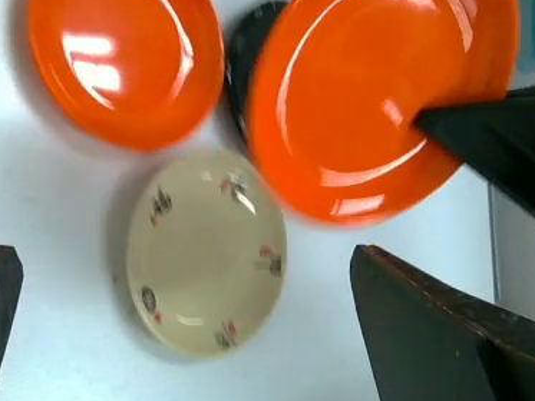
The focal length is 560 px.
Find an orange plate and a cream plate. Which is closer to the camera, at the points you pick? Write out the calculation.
Orange plate: at (403, 26), depth ≈ 27.3 cm
Cream plate: at (208, 237), depth ≈ 42.2 cm
Comparison: 27.3 < 42.2
Answer: orange plate
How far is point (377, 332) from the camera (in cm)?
13.1
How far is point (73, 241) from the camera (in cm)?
35.5
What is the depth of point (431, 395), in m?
0.100
